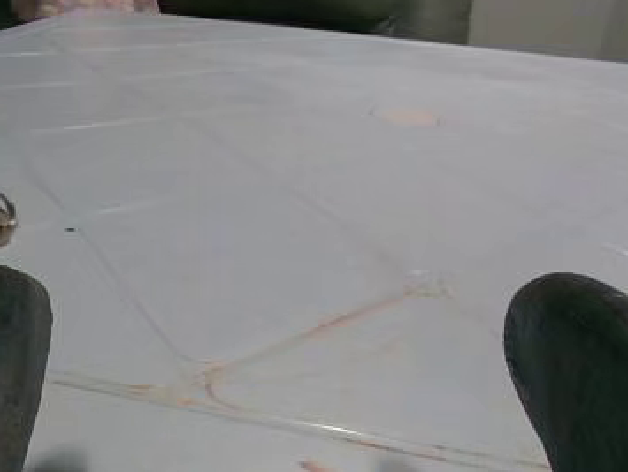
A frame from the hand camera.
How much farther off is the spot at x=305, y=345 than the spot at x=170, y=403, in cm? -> approx. 3.6 cm
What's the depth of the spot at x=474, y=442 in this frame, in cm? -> approx. 19.4 cm
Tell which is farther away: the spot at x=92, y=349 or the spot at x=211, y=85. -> the spot at x=211, y=85
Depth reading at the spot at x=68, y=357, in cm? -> approx. 20.1 cm
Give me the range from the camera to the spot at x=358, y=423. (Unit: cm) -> approx. 19.4 cm
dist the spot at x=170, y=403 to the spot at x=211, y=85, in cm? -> approx. 40.2 cm
